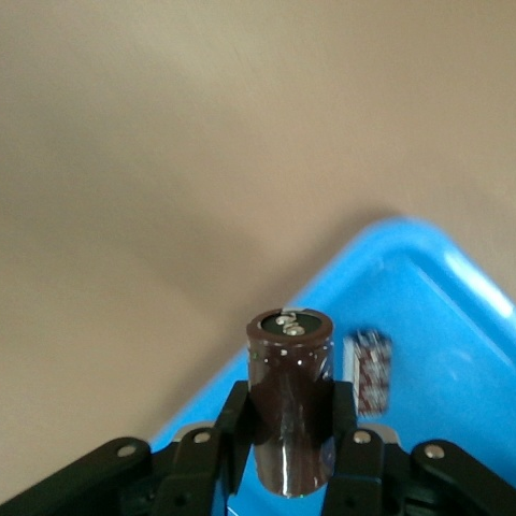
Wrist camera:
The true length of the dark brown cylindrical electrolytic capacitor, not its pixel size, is 6 cm.
